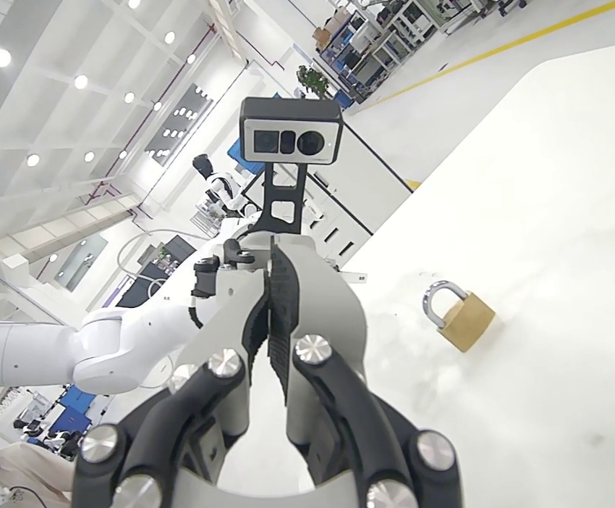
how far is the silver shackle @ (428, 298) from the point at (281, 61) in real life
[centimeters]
It comes to 611.2cm.

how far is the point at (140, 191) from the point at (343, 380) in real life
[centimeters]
It comes to 639.7cm.

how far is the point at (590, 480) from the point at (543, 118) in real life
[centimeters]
It comes to 41.4cm.

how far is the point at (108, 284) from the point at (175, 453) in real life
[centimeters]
It comes to 602.8cm.

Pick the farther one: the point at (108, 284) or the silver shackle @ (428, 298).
The farther one is the point at (108, 284).

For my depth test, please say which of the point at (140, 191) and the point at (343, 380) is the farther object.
Farther: the point at (140, 191)

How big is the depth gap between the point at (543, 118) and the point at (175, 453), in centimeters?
Close to 39.5cm.

